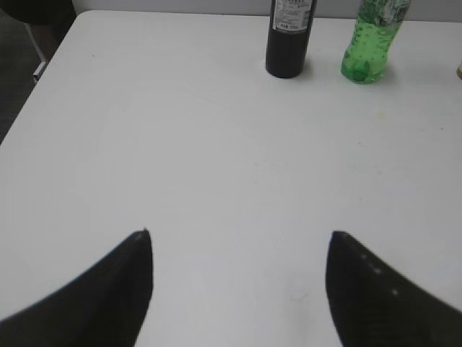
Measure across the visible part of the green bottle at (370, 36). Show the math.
Real size ~ 5.3 cm
Opposite edges: (354, 31), (391, 44)
Size in the image = sqrt((391 - 354)**2 + (44 - 31)**2) = 39 px
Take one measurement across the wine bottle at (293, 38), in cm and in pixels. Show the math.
Real size ~ 5.6 cm
Opposite edges: (268, 36), (308, 40)
Size in the image = sqrt((308 - 268)**2 + (40 - 36)**2) = 40 px
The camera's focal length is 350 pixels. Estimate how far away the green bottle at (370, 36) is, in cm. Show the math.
Distance from the camera = focal length * real size / size in the image = 350 * 5.3 / 39 = 47.6 cm
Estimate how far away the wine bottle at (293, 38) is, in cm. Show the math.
Distance from the camera = focal length * real size / size in the image = 350 * 5.6 / 40 = 49.0 cm
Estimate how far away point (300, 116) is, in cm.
48.5
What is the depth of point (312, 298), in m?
0.331
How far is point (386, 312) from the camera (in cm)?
7.9
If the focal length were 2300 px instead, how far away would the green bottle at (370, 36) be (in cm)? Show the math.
Distance from the camera = focal length * real size / size in the image = 2300 * 5.3 / 39 = 312.6 cm
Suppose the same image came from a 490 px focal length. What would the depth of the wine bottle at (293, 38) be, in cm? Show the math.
Distance from the camera = focal length * real size / size in the image = 490 * 5.6 / 40 = 68.6 cm
